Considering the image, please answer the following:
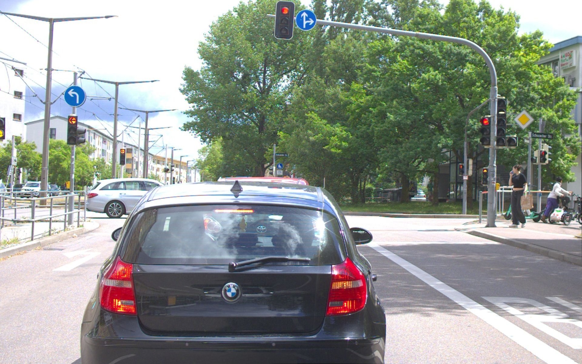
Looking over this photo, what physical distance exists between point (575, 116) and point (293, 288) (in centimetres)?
5408

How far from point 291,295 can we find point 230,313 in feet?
1.07

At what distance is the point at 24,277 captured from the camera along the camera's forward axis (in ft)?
47.7

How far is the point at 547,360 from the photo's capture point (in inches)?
336

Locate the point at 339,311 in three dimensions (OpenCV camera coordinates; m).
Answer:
(0.26, 0.69, 5.41)

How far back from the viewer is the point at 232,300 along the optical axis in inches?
207

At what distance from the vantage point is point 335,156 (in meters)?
68.7

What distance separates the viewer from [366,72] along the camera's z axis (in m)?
70.7

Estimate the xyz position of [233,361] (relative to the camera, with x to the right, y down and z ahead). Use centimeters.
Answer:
(-28, 91, 523)

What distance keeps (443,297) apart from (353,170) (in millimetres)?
57801

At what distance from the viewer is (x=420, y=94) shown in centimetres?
5960

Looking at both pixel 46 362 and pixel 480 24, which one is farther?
pixel 480 24

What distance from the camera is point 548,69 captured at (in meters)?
61.2

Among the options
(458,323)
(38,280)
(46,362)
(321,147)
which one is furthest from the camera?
(321,147)

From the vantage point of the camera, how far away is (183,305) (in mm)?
5308

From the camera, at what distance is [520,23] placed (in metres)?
59.5

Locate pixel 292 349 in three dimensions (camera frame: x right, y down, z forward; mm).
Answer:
(17, 865, 5299)

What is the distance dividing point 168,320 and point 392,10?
224ft

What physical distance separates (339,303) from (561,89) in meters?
56.6

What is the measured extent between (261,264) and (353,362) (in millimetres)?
686

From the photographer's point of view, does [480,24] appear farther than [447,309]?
Yes

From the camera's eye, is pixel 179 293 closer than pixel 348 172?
Yes

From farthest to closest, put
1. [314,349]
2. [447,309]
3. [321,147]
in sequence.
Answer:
1. [321,147]
2. [447,309]
3. [314,349]
